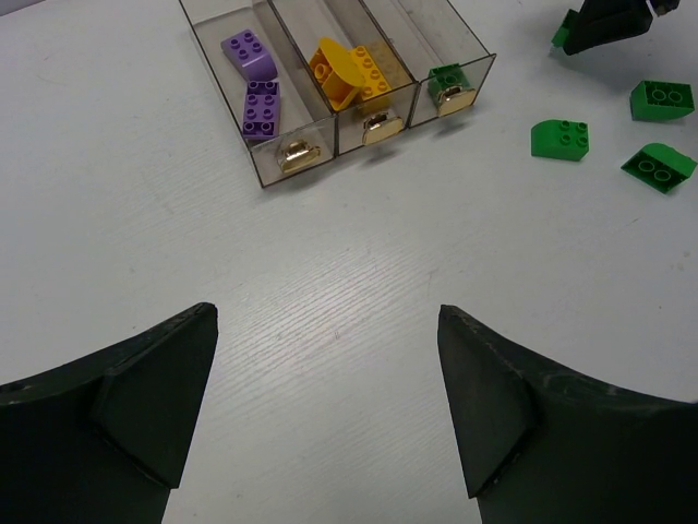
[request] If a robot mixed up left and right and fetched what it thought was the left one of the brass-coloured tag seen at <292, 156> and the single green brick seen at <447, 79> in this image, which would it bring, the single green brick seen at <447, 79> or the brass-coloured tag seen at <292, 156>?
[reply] The single green brick
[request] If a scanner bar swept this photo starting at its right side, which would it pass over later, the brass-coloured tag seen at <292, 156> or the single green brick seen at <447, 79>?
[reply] The brass-coloured tag
